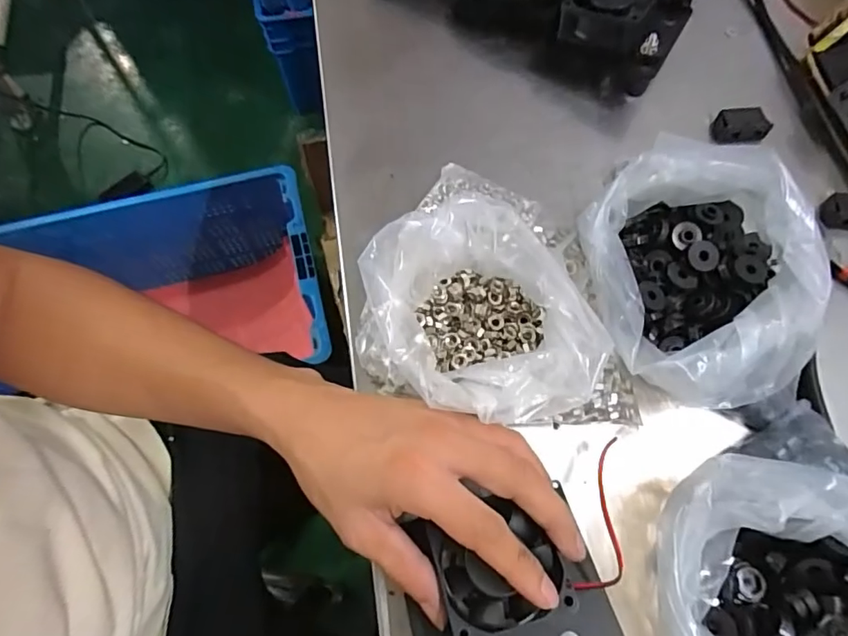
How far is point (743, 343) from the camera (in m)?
0.256
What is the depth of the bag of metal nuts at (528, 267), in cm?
29.8
